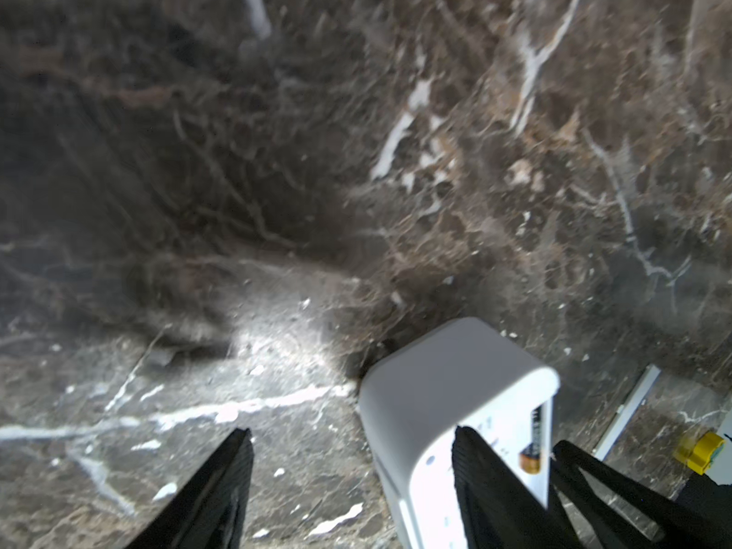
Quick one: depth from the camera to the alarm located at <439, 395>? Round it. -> 12 cm
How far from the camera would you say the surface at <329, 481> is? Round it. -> 16 cm
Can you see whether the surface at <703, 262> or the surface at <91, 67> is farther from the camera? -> The surface at <703, 262>
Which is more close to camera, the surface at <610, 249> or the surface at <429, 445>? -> The surface at <429, 445>
